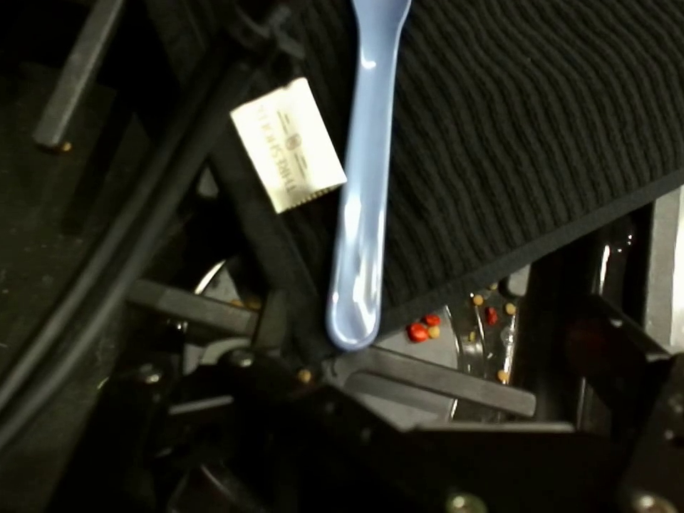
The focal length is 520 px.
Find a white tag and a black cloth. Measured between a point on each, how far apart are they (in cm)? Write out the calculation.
White tag: at (288, 147), depth: about 18.3 cm
Black cloth: at (557, 142), depth: about 20.6 cm
Gap in the image plane: about 10.4 cm
Depth gap = 20.6 - 18.3 = 2.3 cm
Total distance = sqrt(gap in the image plane^2 + depth gap^2) = sqrt(10.4^2 + 2.3^2) = 10.7 cm
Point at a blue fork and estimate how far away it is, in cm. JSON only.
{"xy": [369, 164], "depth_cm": 18.5}
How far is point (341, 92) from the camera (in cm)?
19.5
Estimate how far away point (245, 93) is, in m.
0.188
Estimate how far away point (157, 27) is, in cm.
19.2
